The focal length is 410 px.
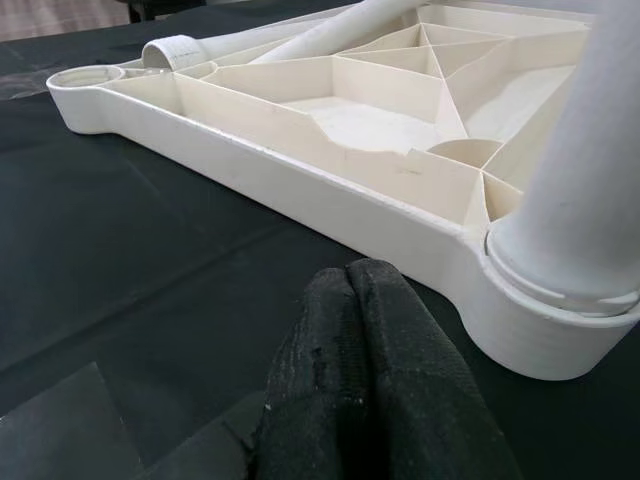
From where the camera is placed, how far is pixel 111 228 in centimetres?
21.2

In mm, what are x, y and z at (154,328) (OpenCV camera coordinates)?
(-68, 36, 165)

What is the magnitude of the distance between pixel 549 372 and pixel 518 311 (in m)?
0.030

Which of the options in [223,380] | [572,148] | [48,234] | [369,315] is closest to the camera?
[369,315]

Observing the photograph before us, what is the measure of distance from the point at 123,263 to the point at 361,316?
0.157 m

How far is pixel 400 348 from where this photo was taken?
63 mm

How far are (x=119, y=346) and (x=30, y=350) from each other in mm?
33

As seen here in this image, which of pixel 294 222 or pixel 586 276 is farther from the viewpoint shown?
pixel 294 222

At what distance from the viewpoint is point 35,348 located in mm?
155

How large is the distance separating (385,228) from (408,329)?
0.342ft

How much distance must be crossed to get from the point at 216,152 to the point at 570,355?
0.188 meters

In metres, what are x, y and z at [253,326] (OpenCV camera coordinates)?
(-0.028, 0.035, 0.163)

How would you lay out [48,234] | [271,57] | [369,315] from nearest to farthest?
[369,315]
[48,234]
[271,57]

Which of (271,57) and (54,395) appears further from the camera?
(271,57)

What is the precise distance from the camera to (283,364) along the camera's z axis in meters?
0.065

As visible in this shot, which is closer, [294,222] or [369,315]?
[369,315]

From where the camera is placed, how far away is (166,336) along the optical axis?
0.533 feet

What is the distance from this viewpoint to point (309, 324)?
68 millimetres

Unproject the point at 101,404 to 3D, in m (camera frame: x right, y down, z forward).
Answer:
(-0.076, 0.057, 0.140)

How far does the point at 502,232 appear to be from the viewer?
0.133 m

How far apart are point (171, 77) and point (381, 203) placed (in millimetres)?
210

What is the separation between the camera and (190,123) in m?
0.227

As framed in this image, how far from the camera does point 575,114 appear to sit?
103 millimetres
